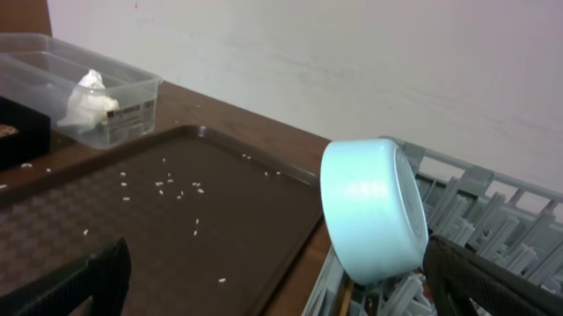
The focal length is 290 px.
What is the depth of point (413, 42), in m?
0.51
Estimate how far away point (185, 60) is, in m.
0.71
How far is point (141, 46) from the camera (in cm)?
74.9
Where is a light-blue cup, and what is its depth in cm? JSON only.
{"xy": [372, 203], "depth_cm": 18.5}
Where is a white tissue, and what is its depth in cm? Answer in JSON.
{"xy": [89, 106], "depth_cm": 38.2}
